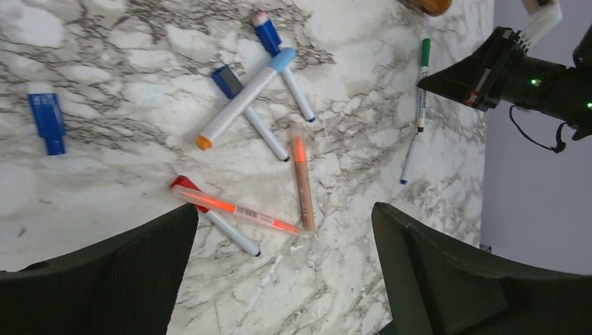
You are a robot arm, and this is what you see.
| the blue pen cap at pixel 44,104 longest visible dimension | 4.2 centimetres. |
| the blue pen cap at pixel 44,104 or the blue-capped pen at pixel 266,31 farther away | The blue-capped pen. |
